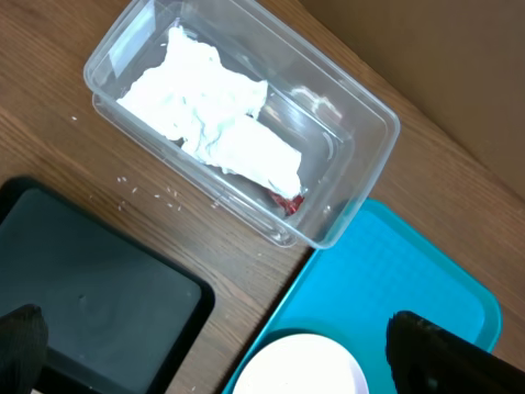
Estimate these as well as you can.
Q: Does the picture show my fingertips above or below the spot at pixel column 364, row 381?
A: above
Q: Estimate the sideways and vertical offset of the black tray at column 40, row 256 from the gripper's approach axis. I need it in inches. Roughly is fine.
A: 8 to the left, then 7 down
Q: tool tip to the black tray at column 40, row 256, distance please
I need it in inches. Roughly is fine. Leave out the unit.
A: 15
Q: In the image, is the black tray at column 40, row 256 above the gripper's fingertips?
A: yes
